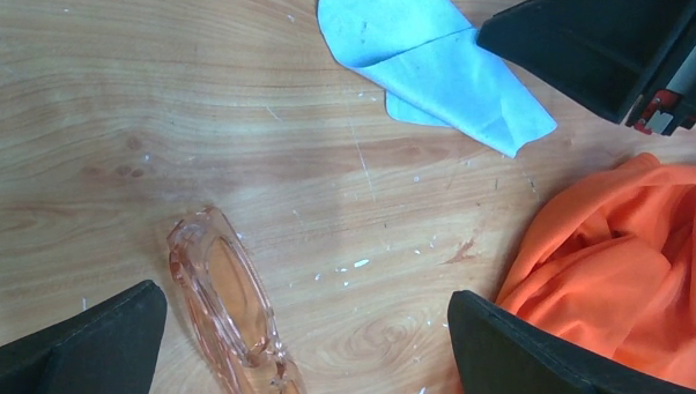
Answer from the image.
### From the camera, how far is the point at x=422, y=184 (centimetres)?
Looks like 27.4 centimetres.

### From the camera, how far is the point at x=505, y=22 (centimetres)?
Looks like 25.2 centimetres.

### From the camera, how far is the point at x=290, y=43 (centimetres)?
Looks like 21.9 centimetres.

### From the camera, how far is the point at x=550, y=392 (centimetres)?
Looks like 8.7 centimetres.

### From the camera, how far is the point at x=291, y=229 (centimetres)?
Looks like 23.1 centimetres.

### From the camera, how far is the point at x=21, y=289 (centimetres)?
Looks like 16.7 centimetres.

